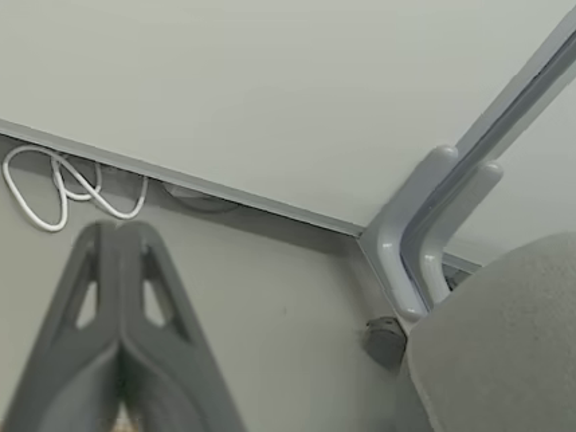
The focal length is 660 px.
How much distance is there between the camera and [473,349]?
0.674m

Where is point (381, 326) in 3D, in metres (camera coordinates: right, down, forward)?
(0.120, 0.146, 0.921)

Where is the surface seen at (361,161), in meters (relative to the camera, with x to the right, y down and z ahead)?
(0.095, -0.073, 0.914)

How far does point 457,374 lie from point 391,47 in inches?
14.71

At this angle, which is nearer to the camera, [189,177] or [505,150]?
[189,177]

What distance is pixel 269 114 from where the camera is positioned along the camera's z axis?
82.8 centimetres

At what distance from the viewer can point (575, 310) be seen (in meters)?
0.611

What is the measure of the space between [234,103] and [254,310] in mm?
265

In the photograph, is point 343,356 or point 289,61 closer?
point 289,61

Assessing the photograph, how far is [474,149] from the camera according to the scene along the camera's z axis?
95.1 cm

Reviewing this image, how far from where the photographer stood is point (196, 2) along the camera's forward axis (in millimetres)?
707

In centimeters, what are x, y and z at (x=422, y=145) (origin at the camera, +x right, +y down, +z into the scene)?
(17.2, -9.3, 91.9)

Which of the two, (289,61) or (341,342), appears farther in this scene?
(341,342)

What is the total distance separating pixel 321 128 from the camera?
861 millimetres

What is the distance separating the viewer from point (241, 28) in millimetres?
740

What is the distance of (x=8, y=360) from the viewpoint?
23.72 inches

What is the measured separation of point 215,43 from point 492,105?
1.220 ft

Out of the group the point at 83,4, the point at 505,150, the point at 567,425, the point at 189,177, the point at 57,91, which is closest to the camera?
the point at 567,425

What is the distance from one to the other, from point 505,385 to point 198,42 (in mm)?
462

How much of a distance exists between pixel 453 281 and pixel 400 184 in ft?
0.806

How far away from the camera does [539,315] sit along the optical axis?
63.2 cm

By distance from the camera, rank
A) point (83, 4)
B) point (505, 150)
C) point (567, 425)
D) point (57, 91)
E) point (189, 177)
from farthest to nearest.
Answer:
1. point (505, 150)
2. point (189, 177)
3. point (57, 91)
4. point (83, 4)
5. point (567, 425)

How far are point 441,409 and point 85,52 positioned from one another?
0.526 m
